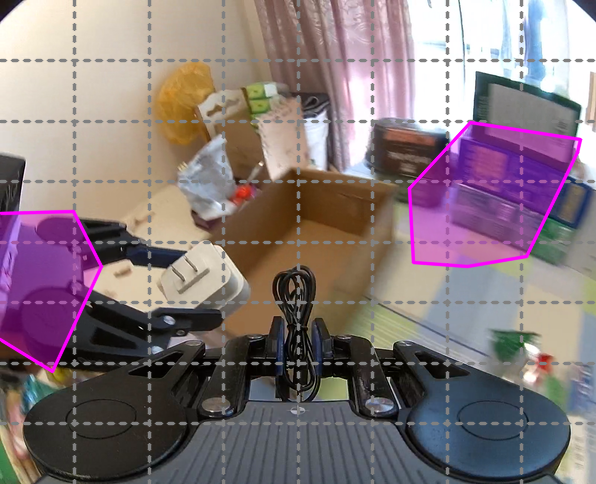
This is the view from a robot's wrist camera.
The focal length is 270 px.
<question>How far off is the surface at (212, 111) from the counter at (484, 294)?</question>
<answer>142.4 centimetres.</answer>
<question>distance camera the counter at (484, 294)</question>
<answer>38.0 centimetres.</answer>
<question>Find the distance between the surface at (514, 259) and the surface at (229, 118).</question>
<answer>130.0 centimetres.</answer>
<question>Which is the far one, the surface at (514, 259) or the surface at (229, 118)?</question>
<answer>The surface at (229, 118).</answer>
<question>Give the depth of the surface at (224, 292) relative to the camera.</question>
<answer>17.0 centimetres.</answer>
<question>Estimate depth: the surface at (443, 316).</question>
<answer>37.3 centimetres.</answer>
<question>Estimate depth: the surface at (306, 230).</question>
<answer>56.4 centimetres.</answer>
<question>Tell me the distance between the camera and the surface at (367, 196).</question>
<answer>45.5 centimetres.</answer>
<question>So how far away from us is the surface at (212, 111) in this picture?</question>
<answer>126.8 centimetres.</answer>
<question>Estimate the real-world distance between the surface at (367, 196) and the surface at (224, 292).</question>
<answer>35.2 centimetres.</answer>
